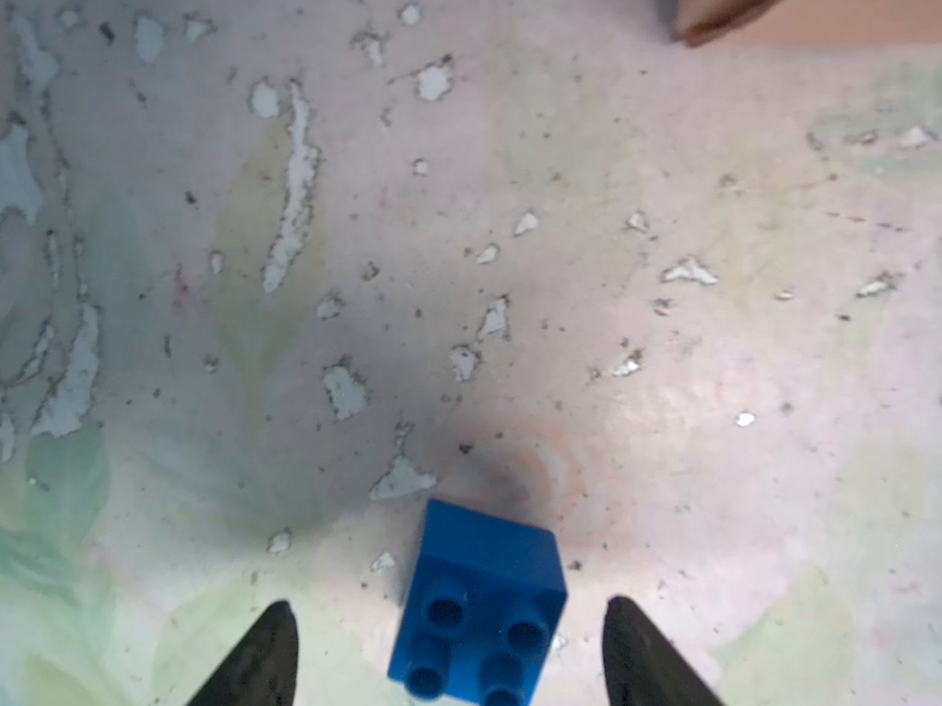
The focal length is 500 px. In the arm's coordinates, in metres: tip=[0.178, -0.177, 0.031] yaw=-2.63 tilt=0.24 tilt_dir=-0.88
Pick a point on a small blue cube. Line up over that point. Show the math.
Small blue cube: pixel (487, 596)
Going straight down, the gripper lands at: (442, 601)
Offset right in the image ≈ 0.009 m
Offset up in the image ≈ 0.000 m
Image right, in the arm's axes = (cos(yaw), sin(yaw)) = (cos(-2.63), sin(-2.63)) = (-0.872, -0.490)
Image up, in the arm's axes = (-sin(yaw), cos(yaw)) = (0.490, -0.872)
Move = offset right * image right + offset up * image up = 0.009 * (-0.872, -0.490) + 0.000 * (0.490, -0.872) = (-0.008, -0.004) m
Target = tip + move = (0.178, -0.177) + (-0.008, -0.004) = (0.170, -0.181) m
Length of the move = sqrt((-0.008)^2 + (-0.004)^2) = 0.009 m
Lined up before the move (within 0.02 m)? 0.009 < 0.02, so yes
